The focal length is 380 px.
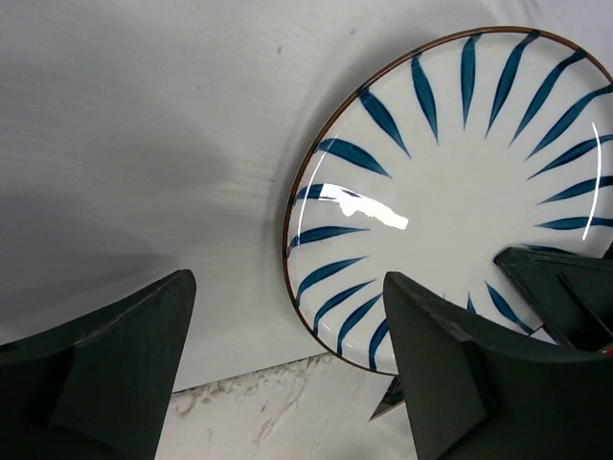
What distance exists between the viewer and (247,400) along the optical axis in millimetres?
245

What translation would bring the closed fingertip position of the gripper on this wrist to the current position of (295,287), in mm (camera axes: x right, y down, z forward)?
(2, 12, 55)

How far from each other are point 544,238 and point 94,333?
0.875 feet

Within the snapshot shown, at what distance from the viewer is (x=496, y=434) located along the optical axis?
0.07m

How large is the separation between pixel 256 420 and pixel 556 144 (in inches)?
10.57

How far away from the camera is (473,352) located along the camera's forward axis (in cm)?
7.5

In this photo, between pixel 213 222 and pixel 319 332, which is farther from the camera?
pixel 319 332

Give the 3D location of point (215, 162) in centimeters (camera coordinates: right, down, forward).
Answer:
(-3.5, -2.9, 14.8)

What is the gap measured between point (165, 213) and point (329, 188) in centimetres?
8.0

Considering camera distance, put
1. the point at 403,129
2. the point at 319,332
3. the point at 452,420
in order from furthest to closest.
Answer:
the point at 319,332 → the point at 403,129 → the point at 452,420

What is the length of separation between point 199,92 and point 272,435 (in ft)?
0.86

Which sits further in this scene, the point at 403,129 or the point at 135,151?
the point at 403,129

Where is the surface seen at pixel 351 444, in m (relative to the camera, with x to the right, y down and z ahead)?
(0.056, 0.243, 0.432)

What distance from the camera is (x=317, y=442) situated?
36.0cm

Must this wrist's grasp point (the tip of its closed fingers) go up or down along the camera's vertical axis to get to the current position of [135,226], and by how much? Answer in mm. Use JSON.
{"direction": "up", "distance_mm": 20}

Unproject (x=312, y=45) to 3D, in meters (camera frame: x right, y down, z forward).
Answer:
(0.004, -0.078, 0.152)

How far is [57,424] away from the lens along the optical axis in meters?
0.07

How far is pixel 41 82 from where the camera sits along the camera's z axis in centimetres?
10.1

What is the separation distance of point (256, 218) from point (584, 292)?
20.8cm

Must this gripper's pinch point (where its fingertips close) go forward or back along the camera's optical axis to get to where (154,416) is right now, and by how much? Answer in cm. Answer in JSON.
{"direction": "back", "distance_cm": 3.7}

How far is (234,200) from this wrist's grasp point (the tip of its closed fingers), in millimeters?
43

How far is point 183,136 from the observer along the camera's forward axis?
13.5cm

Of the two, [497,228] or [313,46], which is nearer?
[313,46]

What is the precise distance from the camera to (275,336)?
23.3 cm

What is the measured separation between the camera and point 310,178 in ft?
0.59

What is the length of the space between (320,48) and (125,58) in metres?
0.08

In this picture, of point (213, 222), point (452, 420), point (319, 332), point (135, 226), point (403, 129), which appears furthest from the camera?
point (319, 332)
